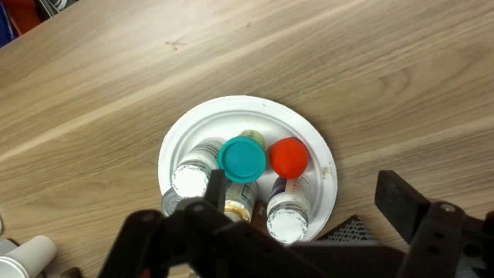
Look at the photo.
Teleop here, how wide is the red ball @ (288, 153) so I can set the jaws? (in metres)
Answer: 0.043 m.
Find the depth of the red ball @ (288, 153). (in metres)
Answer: 0.306 m.
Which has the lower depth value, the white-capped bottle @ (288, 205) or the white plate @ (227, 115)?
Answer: The white-capped bottle.
